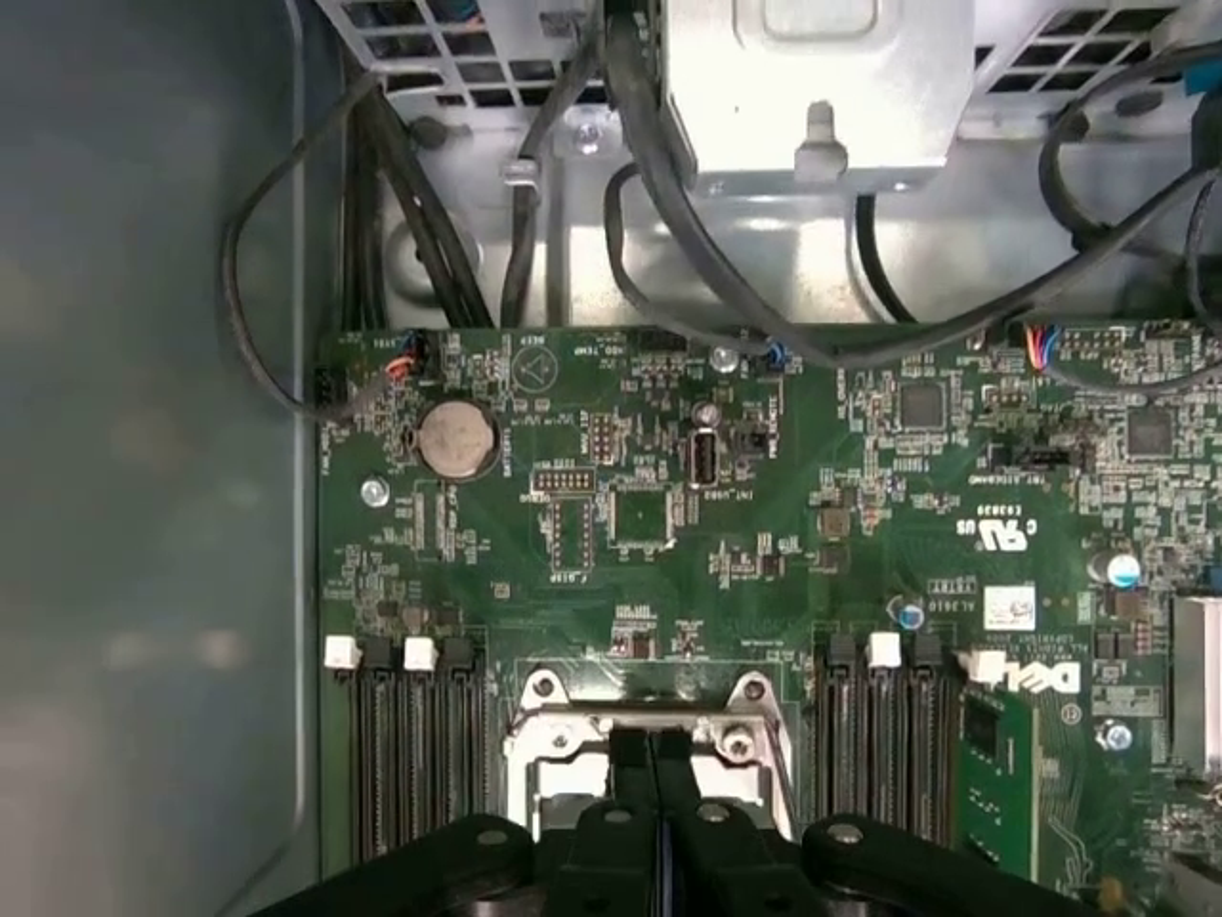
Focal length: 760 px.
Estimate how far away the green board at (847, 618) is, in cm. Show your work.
Real span ≈ 22.4 cm
Edges: (321, 596), (1168, 632)
Span in pixels = √((1168 − 321)² + (632 − 596)²) = 848 px
Distance from the camera = focal length × real span / span in pixels = 760 × 22.4 / 848 = 20.1 cm
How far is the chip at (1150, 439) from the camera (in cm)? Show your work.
Real span ≈ 1.3 cm
Edges: (1150, 407), (1150, 457)
Span in pixels = 457 − 407 = 50 px
Distance from the camera = focal length × real span / span in pixels = 760 × 1.3 / 50 = 19.8 cm
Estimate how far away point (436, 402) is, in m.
0.205
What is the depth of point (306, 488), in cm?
20.4
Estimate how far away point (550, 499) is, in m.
0.204
